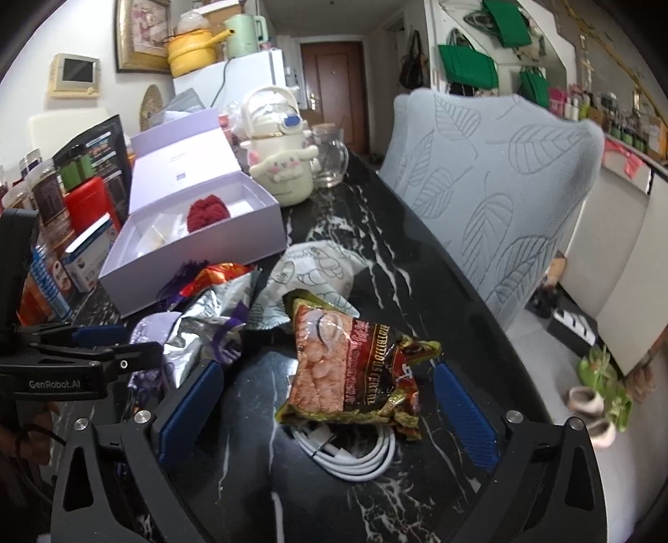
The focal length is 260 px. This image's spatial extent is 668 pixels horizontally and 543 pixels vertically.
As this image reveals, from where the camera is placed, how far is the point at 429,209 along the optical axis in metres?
0.42

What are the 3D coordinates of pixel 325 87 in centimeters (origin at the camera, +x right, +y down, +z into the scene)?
(-4.9, -288.9, 296.2)

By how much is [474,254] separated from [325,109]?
12.653 feet

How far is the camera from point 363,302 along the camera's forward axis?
0.22 metres

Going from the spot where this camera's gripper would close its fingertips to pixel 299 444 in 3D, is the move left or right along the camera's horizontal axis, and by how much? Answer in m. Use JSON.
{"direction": "left", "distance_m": 0.018}

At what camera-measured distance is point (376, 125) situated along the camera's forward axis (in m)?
3.17

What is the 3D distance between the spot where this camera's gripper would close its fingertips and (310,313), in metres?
0.03

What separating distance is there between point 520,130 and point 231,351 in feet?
1.44

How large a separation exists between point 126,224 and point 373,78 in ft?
12.40

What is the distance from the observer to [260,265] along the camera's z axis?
274 millimetres

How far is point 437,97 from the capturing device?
1.271ft

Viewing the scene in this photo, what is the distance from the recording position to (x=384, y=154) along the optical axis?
3257 millimetres

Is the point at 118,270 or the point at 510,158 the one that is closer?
the point at 118,270

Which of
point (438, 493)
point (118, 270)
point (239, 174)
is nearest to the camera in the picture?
point (438, 493)

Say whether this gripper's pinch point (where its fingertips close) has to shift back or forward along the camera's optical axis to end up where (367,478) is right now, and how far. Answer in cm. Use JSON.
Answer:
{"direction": "back", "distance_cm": 2.4}

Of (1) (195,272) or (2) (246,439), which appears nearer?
(2) (246,439)

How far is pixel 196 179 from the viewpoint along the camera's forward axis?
38.8 centimetres

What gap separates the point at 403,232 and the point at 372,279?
102mm

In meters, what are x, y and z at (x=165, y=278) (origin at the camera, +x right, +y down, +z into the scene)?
(-0.173, -0.007, 0.234)

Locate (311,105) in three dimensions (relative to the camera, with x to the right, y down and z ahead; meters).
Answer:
(-0.252, -2.649, 3.111)

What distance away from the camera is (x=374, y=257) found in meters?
0.27

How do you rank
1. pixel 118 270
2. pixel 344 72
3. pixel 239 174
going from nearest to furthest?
pixel 118 270 < pixel 239 174 < pixel 344 72

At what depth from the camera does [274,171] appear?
0.32 metres

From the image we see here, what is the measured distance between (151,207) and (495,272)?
0.54m

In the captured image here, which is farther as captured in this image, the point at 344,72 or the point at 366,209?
the point at 344,72

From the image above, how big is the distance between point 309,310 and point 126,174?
22.19 inches

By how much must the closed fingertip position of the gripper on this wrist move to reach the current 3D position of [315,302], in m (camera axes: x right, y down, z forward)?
(-0.009, -0.026, 0.025)
